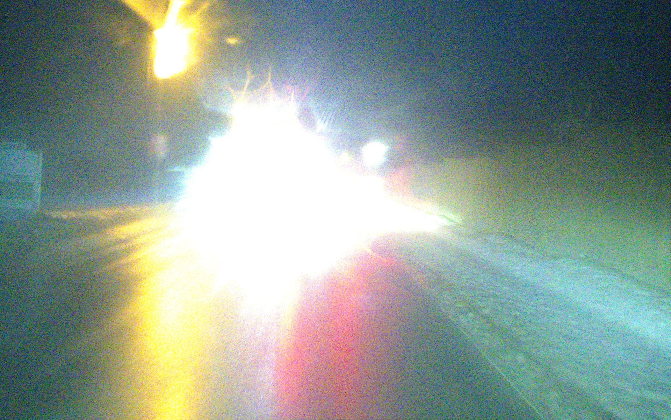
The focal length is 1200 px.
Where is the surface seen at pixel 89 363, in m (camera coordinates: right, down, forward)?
(-2.08, 1.34, 10.22)

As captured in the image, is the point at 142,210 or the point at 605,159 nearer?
the point at 605,159

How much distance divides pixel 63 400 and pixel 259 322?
15.8 ft

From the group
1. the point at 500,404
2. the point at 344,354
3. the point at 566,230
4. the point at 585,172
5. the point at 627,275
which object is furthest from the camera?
the point at 566,230

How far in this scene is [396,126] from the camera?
229ft

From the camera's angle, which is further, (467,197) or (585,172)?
(467,197)

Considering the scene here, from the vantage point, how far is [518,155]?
89.3 feet

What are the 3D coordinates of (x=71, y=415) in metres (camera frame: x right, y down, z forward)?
(-1.75, 1.39, 8.02)

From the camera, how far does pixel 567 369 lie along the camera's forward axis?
9.59 meters

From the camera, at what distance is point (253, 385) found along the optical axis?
9266 millimetres

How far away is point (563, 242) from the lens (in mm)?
21290

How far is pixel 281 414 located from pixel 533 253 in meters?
14.0

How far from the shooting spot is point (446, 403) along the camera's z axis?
28.0 ft

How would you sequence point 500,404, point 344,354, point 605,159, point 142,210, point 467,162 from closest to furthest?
point 500,404
point 344,354
point 605,159
point 467,162
point 142,210

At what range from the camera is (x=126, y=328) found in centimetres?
1298

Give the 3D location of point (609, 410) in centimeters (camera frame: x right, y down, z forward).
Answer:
(178, 131, 774)

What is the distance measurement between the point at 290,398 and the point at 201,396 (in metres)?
0.67

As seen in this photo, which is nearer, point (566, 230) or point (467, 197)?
point (566, 230)

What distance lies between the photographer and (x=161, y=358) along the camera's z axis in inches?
416

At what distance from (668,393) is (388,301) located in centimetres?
752

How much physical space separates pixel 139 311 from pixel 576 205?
931 cm

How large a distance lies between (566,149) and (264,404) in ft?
45.8

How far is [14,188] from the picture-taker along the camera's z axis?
31355mm
